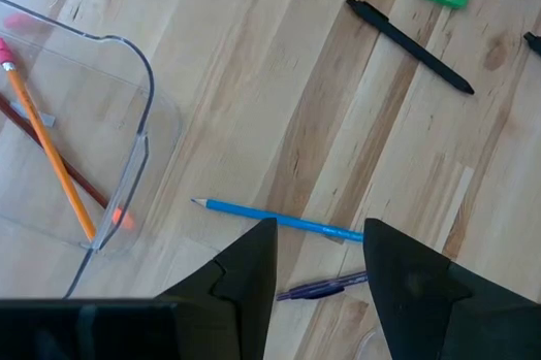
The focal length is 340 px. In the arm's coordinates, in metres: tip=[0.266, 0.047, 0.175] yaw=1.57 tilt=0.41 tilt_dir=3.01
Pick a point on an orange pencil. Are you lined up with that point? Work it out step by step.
Orange pencil: pixel (0, 48)
Going straight down, the gripper lands at: (295, 210)
Error right in the picture ≈ -0.251 m
Error up in the picture ≈ 0.138 m
Picture right, in the arm's axes = (cos(yaw), sin(yaw)) = (cos(1.57), sin(1.57)) = (0.001, 1.000)
Picture up, in the arm's axes = (-sin(yaw), cos(yaw)) = (-1.000, 0.001)
Move = error right × picture right + error up × picture up = -0.251 × (0.001, 1.000) + 0.138 × (-1.000, 0.001) = (-0.138, -0.251) m
Target = tip + move = (0.266, 0.047) + (-0.138, -0.251) = (0.128, -0.204) m
Length of the move = √((-0.138)² + (-0.251)²) = 0.286 m
Lined up (within 0.02 m)? 0.286 ≥ 0.02, so no
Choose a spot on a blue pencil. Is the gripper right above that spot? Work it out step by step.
Blue pencil: pixel (212, 204)
Going straight down, the gripper lands at: (295, 210)
Error right in the picture ≈ -0.073 m
Error up in the picture ≈ 0.006 m
Picture right, in the arm's axes = (cos(yaw), sin(yaw)) = (cos(1.57), sin(1.57)) = (0.001, 1.000)
Picture up, in the arm's axes = (-sin(yaw), cos(yaw)) = (-1.000, 0.001)
Move = error right × picture right + error up × picture up = -0.073 × (0.001, 1.000) + 0.006 × (-1.000, 0.001) = (-0.006, -0.073) m
Target = tip + move = (0.266, 0.047) + (-0.006, -0.073) = (0.260, -0.026) m
Length of the move = √((-0.006)² + (-0.073)²) = 0.073 m
Lined up (within 0.02 m)? 0.073 ≥ 0.02, so no
